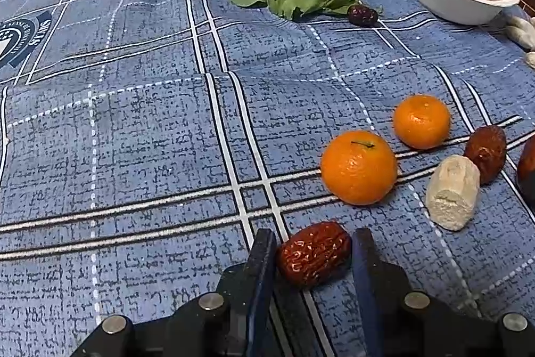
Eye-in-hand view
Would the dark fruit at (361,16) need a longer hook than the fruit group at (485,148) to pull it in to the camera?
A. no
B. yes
B. yes
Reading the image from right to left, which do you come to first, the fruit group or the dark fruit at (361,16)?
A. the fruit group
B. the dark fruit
A. the fruit group
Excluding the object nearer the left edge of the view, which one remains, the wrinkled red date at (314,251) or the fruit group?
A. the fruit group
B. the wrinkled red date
A. the fruit group
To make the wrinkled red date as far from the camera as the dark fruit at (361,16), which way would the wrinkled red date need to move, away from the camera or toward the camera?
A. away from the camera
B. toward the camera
A. away from the camera
